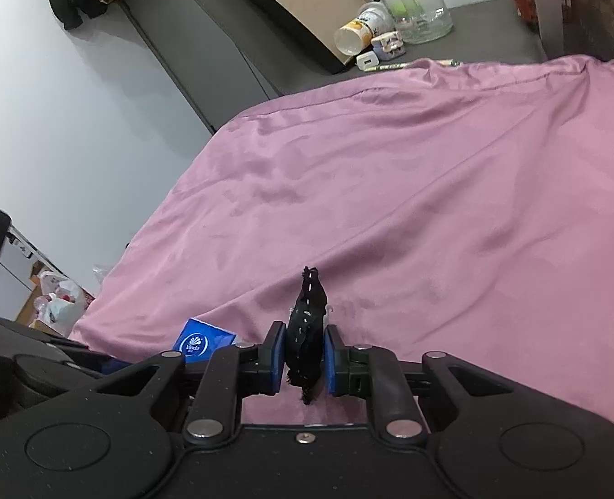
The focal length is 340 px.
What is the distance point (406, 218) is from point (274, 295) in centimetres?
10.1

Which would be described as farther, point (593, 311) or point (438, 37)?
point (438, 37)

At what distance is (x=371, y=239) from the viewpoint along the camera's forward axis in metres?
0.211

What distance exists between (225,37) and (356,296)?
3.934 ft

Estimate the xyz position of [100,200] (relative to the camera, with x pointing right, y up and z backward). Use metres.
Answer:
(-0.837, 0.199, -1.186)

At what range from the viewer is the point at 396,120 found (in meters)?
0.289

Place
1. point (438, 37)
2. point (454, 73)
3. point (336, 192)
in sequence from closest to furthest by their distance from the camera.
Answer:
point (336, 192), point (454, 73), point (438, 37)

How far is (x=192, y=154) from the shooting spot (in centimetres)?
150.1

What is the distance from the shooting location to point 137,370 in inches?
3.12

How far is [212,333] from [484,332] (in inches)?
6.79

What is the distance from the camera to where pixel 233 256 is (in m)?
0.289

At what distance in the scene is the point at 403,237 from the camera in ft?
0.679

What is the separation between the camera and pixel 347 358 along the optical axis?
0.342 feet

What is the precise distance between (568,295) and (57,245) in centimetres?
144.3

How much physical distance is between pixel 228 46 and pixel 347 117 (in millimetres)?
1015

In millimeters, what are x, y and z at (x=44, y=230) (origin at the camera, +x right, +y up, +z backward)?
(-1001, 72, -1011)

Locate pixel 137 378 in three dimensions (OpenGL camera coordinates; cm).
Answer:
(-4.5, -3.4, -7.8)

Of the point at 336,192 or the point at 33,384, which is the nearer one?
the point at 33,384

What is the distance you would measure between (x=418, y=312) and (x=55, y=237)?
1.359m

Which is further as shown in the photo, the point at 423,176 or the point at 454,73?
the point at 454,73

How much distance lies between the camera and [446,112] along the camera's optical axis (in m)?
0.263

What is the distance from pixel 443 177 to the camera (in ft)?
0.690

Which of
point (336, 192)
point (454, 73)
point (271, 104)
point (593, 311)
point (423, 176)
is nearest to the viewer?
point (593, 311)
